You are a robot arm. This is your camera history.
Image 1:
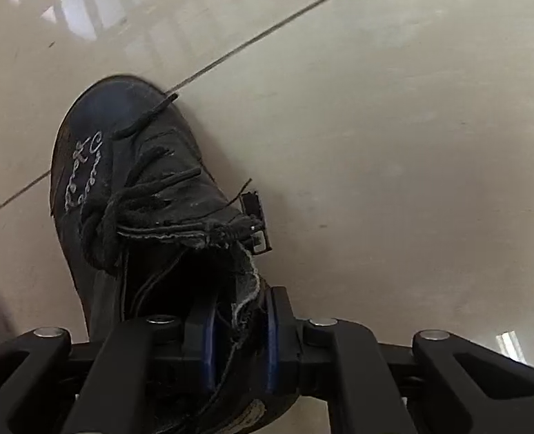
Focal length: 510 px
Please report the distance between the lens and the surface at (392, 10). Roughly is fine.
approximately 20 centimeters

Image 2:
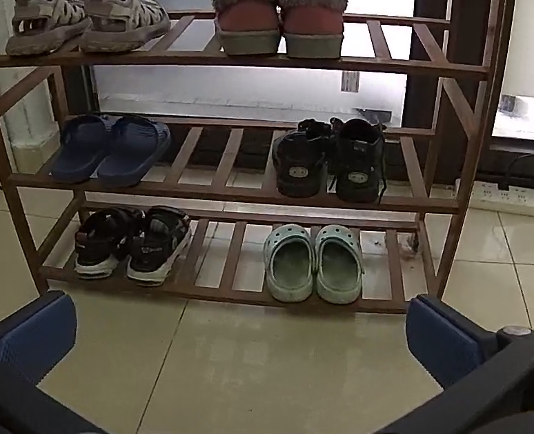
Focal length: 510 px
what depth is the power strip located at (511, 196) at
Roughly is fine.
approximately 108 centimeters

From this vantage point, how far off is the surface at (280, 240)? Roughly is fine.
approximately 83 centimeters

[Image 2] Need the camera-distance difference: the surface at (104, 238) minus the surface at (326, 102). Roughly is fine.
approximately -29 centimeters

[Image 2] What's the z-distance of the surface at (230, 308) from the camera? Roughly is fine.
approximately 86 centimeters

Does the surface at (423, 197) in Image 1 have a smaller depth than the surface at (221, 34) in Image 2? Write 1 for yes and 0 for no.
1

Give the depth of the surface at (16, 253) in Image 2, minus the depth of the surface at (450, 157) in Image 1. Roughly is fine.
77 centimeters

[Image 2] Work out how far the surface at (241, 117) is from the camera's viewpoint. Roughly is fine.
approximately 117 centimeters

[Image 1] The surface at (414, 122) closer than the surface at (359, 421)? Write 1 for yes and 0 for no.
0

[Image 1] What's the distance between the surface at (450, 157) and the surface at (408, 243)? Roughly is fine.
approximately 4 centimeters

